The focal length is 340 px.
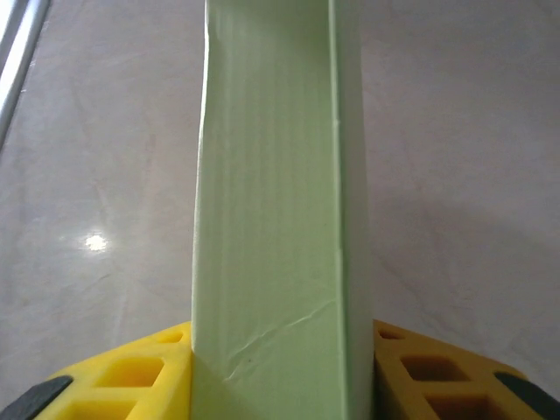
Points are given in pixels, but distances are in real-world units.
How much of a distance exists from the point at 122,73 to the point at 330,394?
23.5cm

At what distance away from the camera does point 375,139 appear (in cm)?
21.1

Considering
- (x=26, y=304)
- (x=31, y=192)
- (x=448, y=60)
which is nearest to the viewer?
(x=26, y=304)

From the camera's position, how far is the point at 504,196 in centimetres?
19.8

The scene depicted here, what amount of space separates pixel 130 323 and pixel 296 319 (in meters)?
0.137

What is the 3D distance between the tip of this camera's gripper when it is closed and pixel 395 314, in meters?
0.106

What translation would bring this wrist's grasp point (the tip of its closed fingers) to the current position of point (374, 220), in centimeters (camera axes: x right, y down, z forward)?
(5.4, -3.0, 10.1)

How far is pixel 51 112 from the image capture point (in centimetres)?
21.9

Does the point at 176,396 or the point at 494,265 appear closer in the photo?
the point at 176,396

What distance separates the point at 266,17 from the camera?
0.292 ft

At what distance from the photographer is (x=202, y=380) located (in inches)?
2.76

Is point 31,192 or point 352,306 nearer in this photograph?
point 352,306

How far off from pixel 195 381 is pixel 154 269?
0.126 meters

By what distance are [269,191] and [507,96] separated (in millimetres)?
219

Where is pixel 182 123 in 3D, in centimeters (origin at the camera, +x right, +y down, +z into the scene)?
(-5.9, -5.5, 21.5)

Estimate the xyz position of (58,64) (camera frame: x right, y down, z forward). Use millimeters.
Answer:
(-148, -100, 231)

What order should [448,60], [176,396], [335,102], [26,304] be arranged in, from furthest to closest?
[448,60] > [26,304] > [335,102] > [176,396]

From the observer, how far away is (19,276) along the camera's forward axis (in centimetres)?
18.5

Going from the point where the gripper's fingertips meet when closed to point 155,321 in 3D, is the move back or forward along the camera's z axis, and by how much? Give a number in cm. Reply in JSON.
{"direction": "forward", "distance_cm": 8.5}

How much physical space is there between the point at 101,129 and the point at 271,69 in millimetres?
170

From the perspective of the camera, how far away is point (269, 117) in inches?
3.22

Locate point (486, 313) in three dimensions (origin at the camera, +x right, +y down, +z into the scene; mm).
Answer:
(110, 53, 177)

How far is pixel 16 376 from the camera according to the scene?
0.557ft

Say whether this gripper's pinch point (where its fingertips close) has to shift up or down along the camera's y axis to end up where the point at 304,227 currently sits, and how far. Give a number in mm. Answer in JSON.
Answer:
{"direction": "up", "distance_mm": 32}

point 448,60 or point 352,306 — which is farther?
point 448,60

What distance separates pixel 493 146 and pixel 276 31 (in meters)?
0.180

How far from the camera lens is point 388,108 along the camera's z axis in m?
0.218
